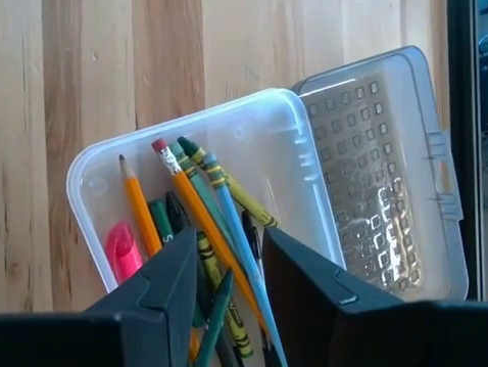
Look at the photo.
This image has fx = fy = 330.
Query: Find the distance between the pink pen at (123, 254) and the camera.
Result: I'd estimate 158 millimeters.
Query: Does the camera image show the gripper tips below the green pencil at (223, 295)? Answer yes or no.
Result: No.
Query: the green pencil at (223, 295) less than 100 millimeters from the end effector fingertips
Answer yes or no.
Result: Yes
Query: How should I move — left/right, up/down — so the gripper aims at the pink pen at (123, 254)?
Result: I'd say 47 millimeters to the left and 31 millimeters down.
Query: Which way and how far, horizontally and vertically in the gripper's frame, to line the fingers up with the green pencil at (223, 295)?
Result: Aligning the claw with the green pencil at (223, 295) in the gripper frame takes 3 millimeters to the right and 66 millimeters down.
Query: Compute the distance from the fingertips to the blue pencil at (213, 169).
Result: It measures 78 millimeters.
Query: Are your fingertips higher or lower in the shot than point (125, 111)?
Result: The fingertips are lower in the shot.
